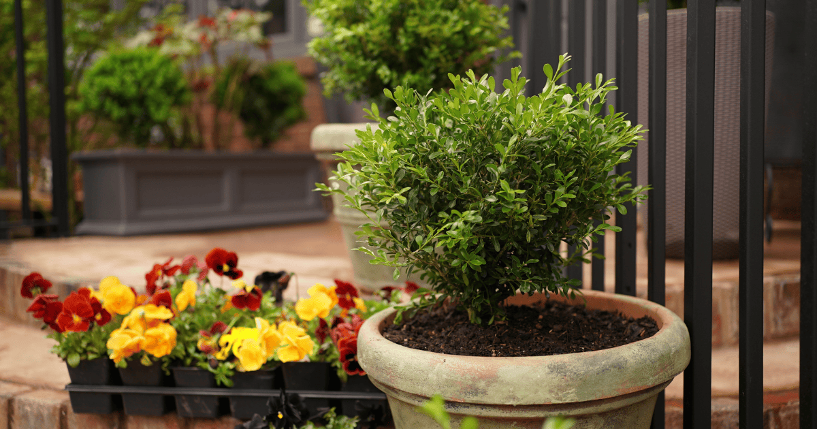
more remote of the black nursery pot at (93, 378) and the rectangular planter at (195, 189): The rectangular planter
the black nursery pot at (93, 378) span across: 8 centimetres
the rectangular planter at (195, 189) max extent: 78 centimetres
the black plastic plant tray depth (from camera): 108 centimetres
